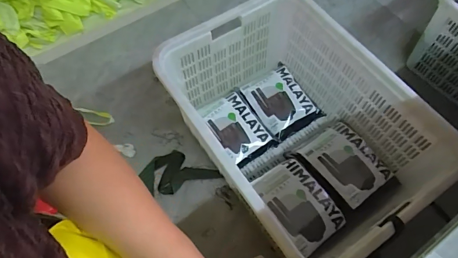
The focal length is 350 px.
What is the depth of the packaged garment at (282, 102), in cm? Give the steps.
Endpoints: (263, 76), (300, 129)
Physical span ≈ 25.7 cm
Span in pixels = √((300 - 263)² + (129 - 76)²) = 65 px
Depth = focal length · physical span / span in pixels = 350 · 25.7 / 65 = 138.4 cm
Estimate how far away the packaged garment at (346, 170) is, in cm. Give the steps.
Endpoints: (314, 137), (367, 197)
Physical span ≈ 27.6 cm
Span in pixels = √((367 - 314)² + (197 - 137)²) = 80 px
Depth = focal length · physical span / span in pixels = 350 · 27.6 / 80 = 120.8 cm
